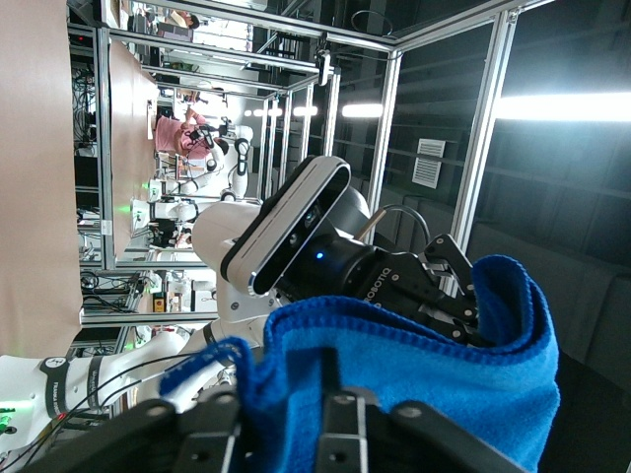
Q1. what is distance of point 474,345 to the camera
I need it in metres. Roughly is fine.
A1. 0.20 metres

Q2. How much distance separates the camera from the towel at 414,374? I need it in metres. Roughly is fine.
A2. 0.14 metres

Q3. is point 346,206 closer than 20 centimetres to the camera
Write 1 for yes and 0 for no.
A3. 0

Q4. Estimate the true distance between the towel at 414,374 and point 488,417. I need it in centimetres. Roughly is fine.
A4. 3 centimetres

